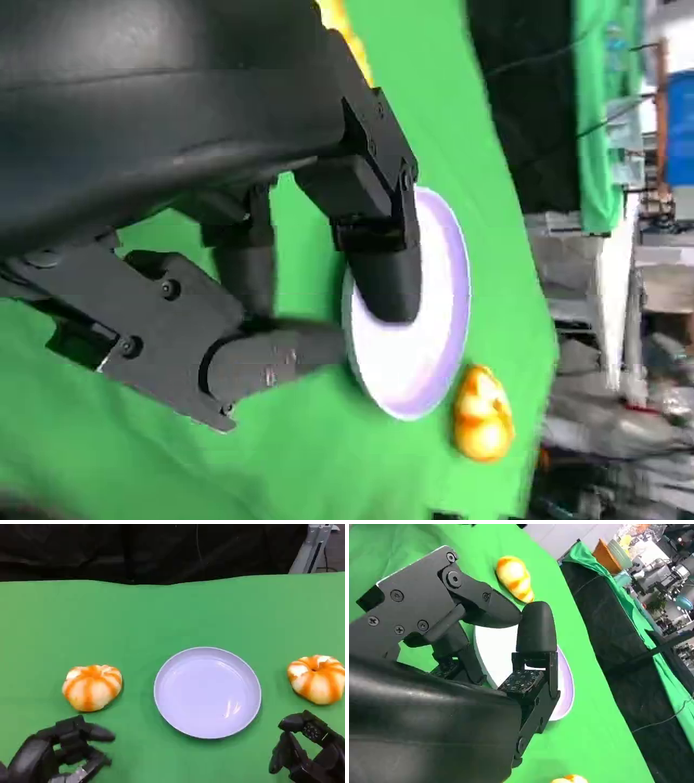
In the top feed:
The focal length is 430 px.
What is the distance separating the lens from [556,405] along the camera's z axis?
272.0 cm

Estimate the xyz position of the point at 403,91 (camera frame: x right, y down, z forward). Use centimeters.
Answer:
(4.9, -16.4, 40.7)

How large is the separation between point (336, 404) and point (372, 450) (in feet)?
0.224

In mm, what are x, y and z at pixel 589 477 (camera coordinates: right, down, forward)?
(1494, 1363, 2655)

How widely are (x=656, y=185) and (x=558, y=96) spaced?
0.345 metres

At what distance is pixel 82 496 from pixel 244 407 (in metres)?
0.088

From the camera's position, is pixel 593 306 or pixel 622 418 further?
pixel 622 418

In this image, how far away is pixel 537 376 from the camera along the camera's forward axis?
2.403 feet

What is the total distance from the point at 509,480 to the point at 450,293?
0.366m

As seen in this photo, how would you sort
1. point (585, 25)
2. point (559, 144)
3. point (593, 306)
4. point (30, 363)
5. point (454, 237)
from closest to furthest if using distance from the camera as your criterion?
point (30, 363), point (454, 237), point (585, 25), point (559, 144), point (593, 306)

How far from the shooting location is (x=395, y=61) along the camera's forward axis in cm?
39.5

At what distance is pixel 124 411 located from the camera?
194 millimetres

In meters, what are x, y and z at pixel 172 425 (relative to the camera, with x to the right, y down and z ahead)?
(-0.090, 0.083, 0.212)

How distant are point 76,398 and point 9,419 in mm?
23

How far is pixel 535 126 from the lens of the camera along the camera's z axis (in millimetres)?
897

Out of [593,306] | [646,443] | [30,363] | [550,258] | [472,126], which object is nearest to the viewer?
[30,363]

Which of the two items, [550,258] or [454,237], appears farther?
[550,258]

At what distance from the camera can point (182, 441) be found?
0.217 metres

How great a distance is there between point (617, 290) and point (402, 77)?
1182 mm

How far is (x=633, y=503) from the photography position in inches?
106.80

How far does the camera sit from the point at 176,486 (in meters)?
0.213

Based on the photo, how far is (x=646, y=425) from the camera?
2340 millimetres

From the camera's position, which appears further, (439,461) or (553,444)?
(553,444)
